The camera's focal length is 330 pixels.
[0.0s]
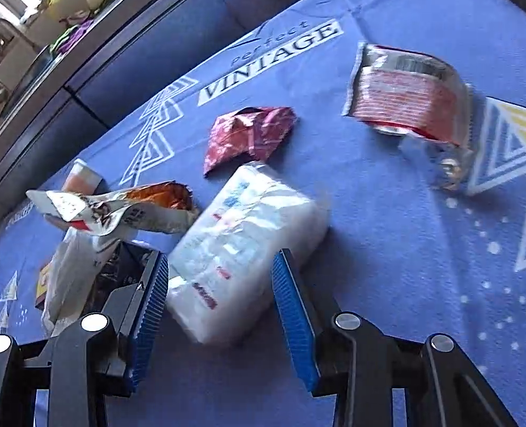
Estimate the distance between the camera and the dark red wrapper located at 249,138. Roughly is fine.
Depth: 9 inches.

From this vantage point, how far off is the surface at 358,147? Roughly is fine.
About 8 inches from the camera.

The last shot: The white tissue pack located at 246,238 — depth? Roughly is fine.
It's 6 inches away.

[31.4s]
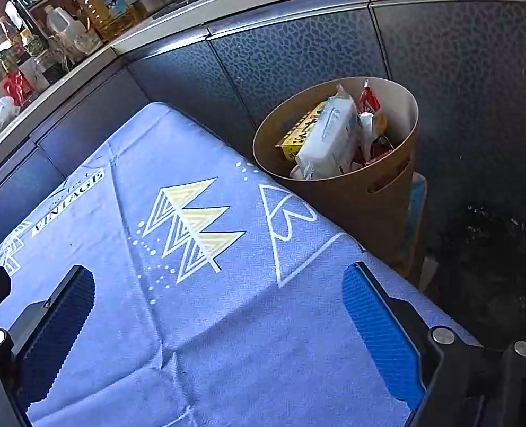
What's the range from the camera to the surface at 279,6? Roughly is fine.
Depth: 19 inches.

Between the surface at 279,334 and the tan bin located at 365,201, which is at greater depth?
The farther one is the tan bin located at 365,201.

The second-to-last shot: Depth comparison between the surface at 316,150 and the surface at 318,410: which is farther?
the surface at 316,150

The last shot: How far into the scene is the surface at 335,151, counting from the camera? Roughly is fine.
It's about 13 inches away.

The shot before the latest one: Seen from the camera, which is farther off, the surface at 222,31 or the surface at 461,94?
The more distant is the surface at 222,31.

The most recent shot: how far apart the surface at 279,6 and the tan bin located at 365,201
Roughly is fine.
They're about 15 inches apart.

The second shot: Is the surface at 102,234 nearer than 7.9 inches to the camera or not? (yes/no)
no

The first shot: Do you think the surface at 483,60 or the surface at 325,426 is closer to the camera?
That would be the surface at 325,426.

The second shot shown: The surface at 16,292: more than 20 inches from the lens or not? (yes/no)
no

